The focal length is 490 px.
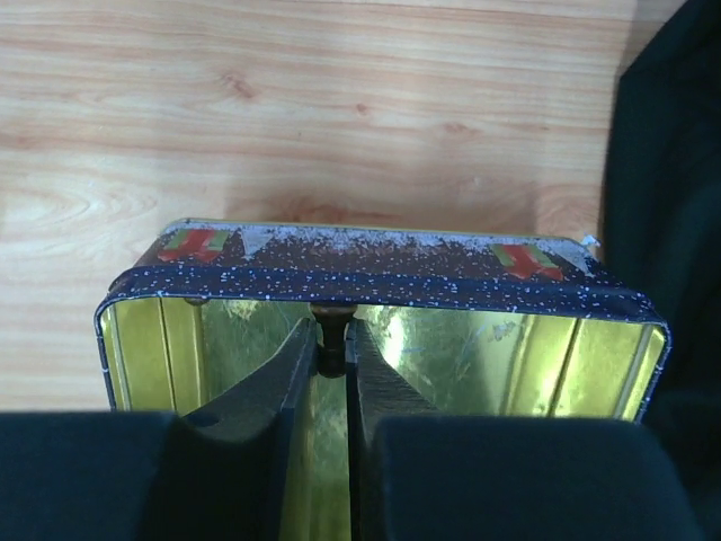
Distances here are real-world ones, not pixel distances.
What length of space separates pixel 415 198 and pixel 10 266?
0.20 m

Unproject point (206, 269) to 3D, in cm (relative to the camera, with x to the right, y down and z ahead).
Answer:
(-4.4, 0.0, 13.6)

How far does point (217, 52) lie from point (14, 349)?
17.5 cm

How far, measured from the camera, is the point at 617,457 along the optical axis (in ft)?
0.10

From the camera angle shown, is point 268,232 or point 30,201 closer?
point 268,232

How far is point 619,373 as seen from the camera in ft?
0.52

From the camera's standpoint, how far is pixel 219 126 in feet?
0.73

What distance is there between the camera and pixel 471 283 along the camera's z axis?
0.450 ft

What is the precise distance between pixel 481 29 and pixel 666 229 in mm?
123

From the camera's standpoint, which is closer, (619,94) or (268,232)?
(268,232)

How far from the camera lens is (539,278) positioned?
14.1 centimetres

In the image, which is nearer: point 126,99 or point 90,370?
point 126,99

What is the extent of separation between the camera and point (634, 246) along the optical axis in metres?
0.23

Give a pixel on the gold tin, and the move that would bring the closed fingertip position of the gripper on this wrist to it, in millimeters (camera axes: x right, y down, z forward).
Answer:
(377, 265), offset (13, -20, -5)

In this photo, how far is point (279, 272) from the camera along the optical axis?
0.14m

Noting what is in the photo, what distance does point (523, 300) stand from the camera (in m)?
0.13

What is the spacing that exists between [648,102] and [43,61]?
0.28m

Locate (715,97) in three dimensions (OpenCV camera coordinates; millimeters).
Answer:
(152, -74, 206)
